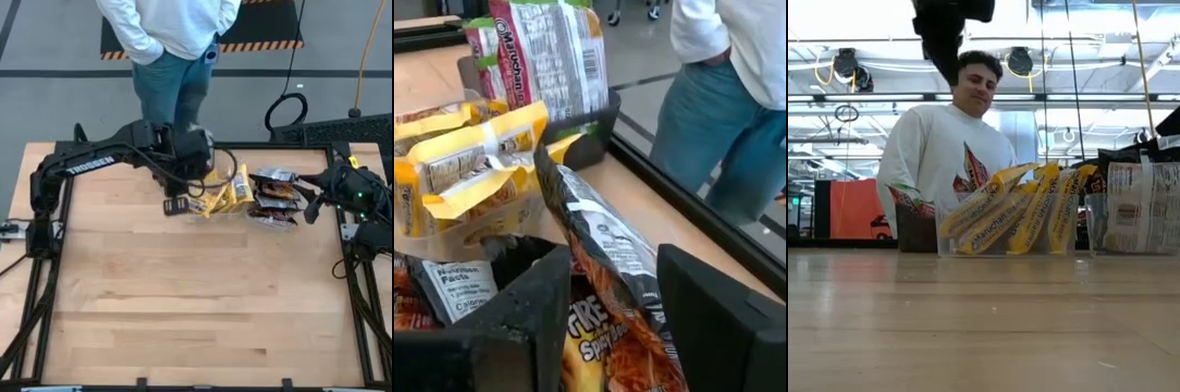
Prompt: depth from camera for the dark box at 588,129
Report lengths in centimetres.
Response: 38.6

